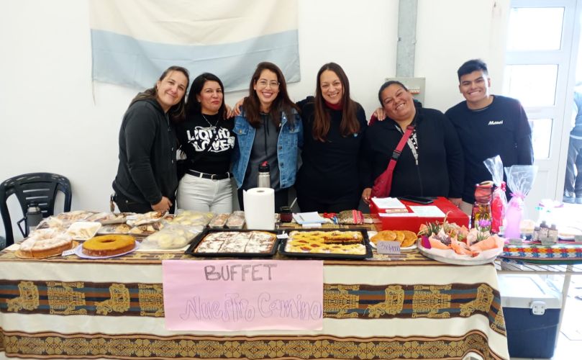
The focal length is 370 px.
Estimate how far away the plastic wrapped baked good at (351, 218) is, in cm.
195.9
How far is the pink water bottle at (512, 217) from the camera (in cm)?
175.4
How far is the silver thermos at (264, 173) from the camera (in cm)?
190.8
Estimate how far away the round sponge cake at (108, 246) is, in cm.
156.6
